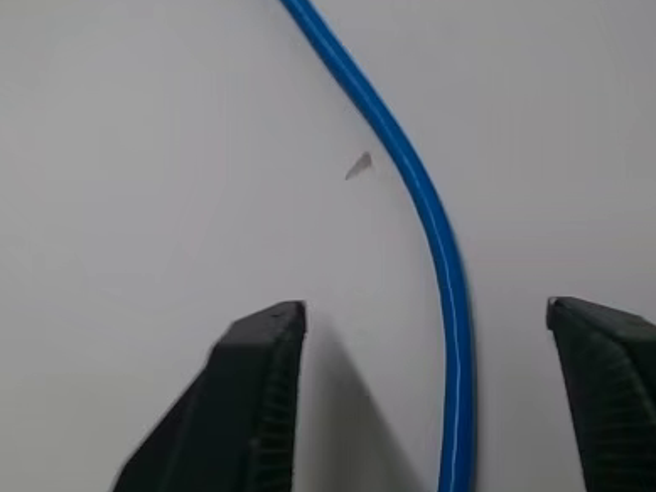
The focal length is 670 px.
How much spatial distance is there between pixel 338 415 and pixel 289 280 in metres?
0.028

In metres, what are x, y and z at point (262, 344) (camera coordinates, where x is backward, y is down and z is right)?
(-0.080, 0.012, -0.008)

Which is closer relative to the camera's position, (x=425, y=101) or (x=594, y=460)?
(x=594, y=460)

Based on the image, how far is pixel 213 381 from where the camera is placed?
0.074m

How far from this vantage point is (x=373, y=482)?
11.2 centimetres

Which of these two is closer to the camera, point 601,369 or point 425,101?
point 601,369

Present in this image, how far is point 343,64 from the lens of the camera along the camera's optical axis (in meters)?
0.143

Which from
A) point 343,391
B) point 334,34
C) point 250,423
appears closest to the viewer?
point 250,423

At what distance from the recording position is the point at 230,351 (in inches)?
3.08

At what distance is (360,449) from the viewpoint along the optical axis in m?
0.114

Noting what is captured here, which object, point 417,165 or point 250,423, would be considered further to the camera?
point 417,165

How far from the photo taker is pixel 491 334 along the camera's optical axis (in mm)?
119

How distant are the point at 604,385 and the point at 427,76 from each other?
0.277ft

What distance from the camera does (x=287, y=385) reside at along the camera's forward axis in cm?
8.8

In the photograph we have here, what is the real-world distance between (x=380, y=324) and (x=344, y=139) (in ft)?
0.134

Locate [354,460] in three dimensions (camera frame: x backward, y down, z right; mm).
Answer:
(-114, 37, 5)

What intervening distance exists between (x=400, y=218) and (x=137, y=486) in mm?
78

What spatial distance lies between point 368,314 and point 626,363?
5.8 cm

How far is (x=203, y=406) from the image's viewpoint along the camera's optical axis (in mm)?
70

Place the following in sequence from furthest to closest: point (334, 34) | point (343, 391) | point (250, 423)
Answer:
point (334, 34)
point (343, 391)
point (250, 423)

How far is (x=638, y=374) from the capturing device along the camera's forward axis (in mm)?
70

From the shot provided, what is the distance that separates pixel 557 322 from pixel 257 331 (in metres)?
0.045

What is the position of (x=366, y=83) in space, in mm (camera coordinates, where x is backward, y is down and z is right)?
(-141, -34, 8)
